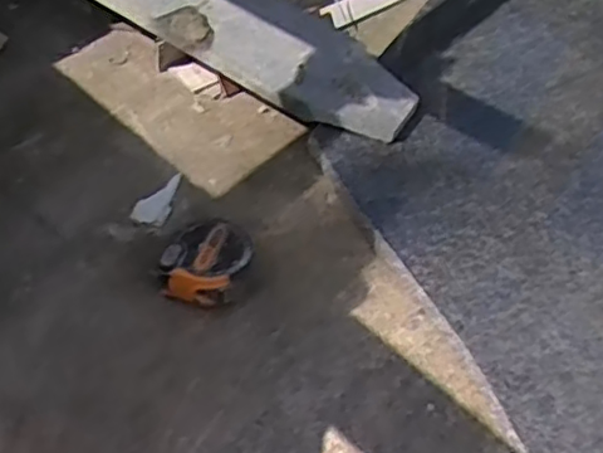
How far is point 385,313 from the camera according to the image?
0.644m

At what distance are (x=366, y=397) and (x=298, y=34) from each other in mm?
384

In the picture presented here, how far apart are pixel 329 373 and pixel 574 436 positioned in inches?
7.45

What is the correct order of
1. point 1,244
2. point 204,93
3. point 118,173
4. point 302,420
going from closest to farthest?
point 302,420
point 1,244
point 118,173
point 204,93

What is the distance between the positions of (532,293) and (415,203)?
0.129 m

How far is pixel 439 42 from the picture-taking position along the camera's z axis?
2.859 ft

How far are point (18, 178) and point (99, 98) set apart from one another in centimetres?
13.2

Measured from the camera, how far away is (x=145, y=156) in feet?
2.314

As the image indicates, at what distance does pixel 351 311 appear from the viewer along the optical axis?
63.9cm

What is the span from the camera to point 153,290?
61.4cm

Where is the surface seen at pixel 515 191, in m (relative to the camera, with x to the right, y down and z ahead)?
(0.206, -0.033, 0.727)

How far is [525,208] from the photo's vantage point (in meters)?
0.713

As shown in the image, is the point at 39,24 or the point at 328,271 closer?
the point at 328,271

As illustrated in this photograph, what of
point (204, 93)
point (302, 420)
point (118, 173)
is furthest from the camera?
point (204, 93)

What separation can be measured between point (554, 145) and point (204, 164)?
36.3 cm

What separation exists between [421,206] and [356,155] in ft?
0.270

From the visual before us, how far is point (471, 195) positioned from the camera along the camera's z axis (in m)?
0.716

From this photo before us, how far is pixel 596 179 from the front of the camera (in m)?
0.758

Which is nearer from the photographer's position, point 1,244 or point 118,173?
point 1,244

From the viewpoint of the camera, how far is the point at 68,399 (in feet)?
1.791

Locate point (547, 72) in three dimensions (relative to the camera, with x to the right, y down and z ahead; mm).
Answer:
(281, -176, 866)

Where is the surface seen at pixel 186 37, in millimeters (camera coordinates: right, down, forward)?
(-114, -188, 739)

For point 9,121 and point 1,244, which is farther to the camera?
point 9,121
